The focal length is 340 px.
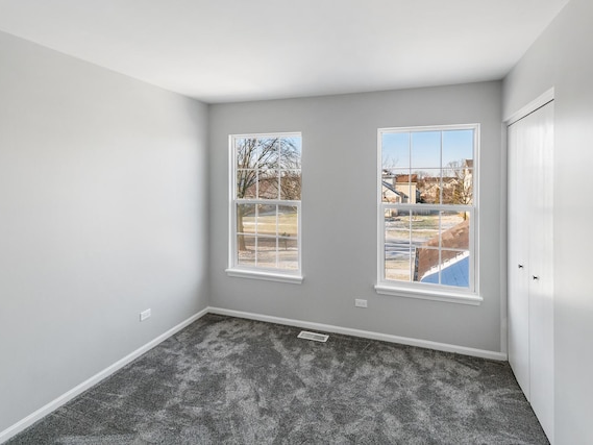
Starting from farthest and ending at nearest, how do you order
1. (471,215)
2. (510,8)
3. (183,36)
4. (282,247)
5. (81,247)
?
1. (282,247)
2. (471,215)
3. (81,247)
4. (183,36)
5. (510,8)

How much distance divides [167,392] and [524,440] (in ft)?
8.19

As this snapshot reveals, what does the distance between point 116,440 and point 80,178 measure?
73.5 inches

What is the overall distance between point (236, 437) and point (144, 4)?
103 inches

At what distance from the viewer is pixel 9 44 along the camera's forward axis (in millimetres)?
2172

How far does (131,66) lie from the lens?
9.11 feet

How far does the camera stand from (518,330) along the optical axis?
8.89 feet

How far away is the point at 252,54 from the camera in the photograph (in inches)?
98.9

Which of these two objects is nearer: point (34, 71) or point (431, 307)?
point (34, 71)

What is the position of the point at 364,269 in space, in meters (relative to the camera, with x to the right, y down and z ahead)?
(0.72, 0.49, 3.55)

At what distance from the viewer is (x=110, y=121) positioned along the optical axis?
2.89 meters

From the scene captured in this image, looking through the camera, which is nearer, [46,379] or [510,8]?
[510,8]

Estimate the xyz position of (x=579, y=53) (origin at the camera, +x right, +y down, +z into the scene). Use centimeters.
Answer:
(140, -83, 165)

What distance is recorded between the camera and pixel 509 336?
118 inches

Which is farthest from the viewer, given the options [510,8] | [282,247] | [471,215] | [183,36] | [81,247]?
[282,247]

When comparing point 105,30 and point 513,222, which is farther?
point 513,222

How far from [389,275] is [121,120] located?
2.95 metres

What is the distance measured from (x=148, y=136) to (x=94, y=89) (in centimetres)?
63

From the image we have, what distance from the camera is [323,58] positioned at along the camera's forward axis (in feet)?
8.42

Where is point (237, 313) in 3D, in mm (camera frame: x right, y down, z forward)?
(-723, 1109, 4140)

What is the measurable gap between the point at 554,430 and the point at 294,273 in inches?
101

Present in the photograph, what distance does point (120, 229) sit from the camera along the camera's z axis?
303cm

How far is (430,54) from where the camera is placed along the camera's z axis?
8.15 ft
